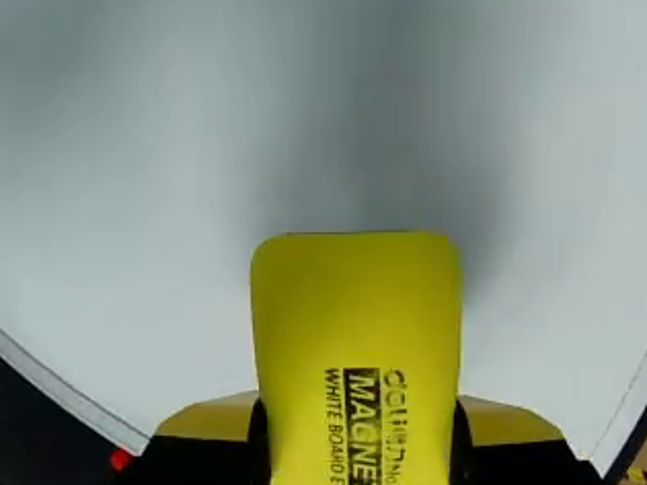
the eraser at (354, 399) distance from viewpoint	9 centimeters
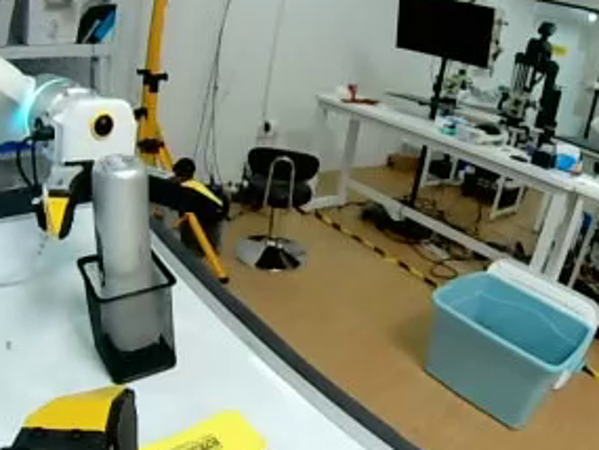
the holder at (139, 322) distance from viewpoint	37 centimeters
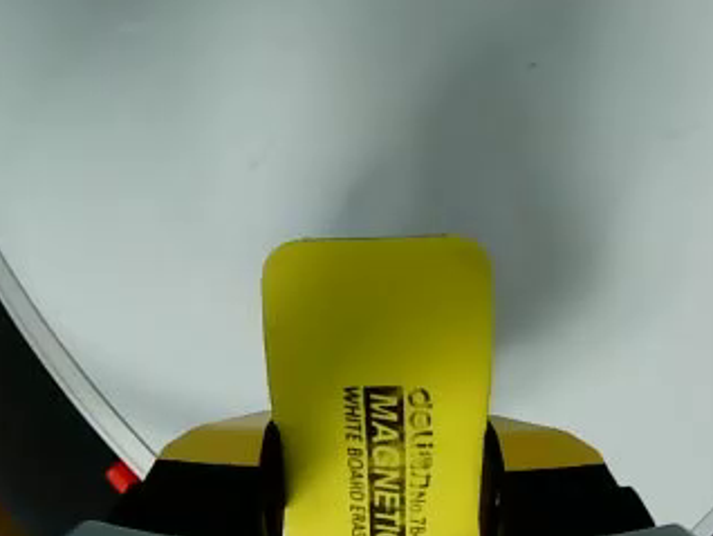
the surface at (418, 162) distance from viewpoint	16 centimeters
